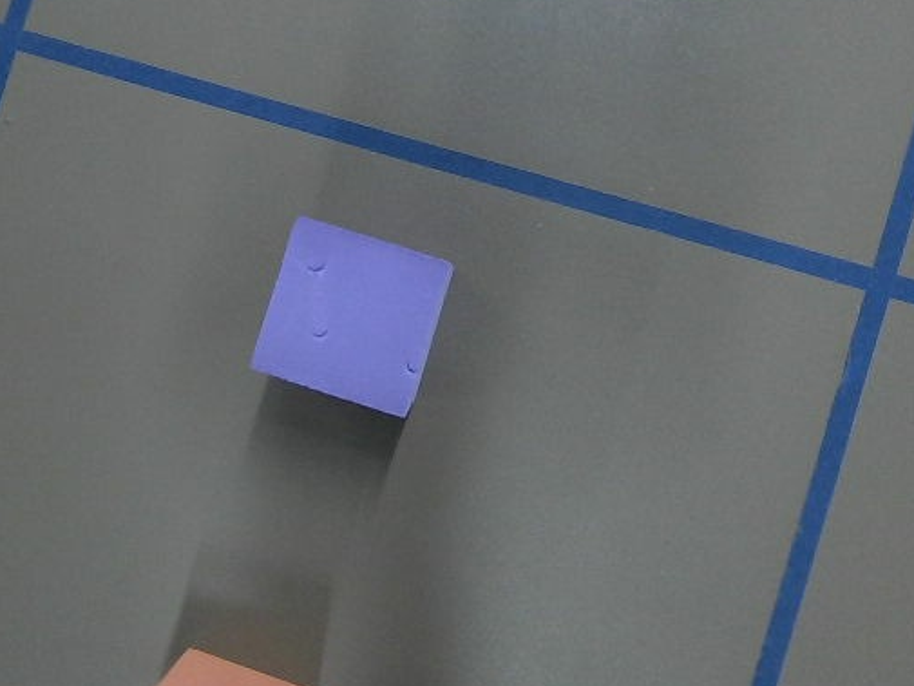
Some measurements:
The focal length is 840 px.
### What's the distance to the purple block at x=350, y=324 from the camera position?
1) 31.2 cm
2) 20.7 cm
1)

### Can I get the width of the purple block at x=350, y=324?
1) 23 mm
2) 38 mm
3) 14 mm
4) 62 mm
4)

